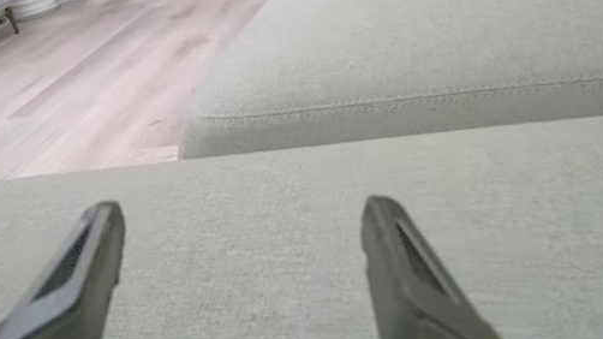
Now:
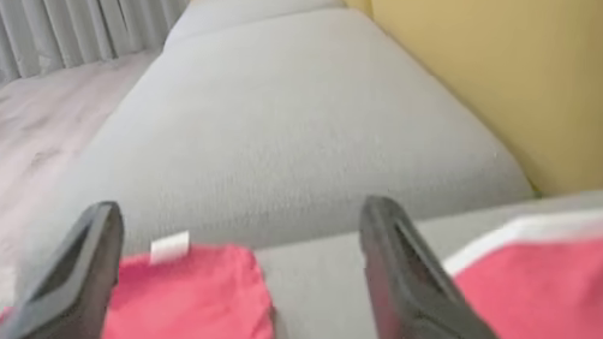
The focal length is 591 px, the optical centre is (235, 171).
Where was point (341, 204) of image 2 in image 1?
[573, 87]
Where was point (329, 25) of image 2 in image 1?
out of view
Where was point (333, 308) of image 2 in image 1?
out of view
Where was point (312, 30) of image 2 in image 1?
out of view
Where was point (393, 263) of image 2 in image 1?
on the gripper
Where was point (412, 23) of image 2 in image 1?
out of view
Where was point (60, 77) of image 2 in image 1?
out of view
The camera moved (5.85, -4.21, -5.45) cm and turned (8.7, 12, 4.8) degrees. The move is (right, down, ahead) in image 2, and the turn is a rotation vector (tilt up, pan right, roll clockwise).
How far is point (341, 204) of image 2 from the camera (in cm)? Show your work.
In image 1: (573, 87)
Lens distortion: small
Corrected for the turn = (573, 87) rotated by (-8.7, -12, -4.8) degrees = (418, 161)
Disparity in x = 418 - 341 = 77 px
Pixels from centre = 418 - 235 = 183 px
Depth = (focal length * move right - pixels from centre * move ahead) / disparity = (591 * 5.85 - 183 * (-5.45)) / 77 = (3457.35 - (-997.35)) / 77 = 4454.7 / 77 = 57.9 cm
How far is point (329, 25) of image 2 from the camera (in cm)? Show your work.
In image 1: out of view, so can't triangulate
Depth by eye ~ 126.7 cm
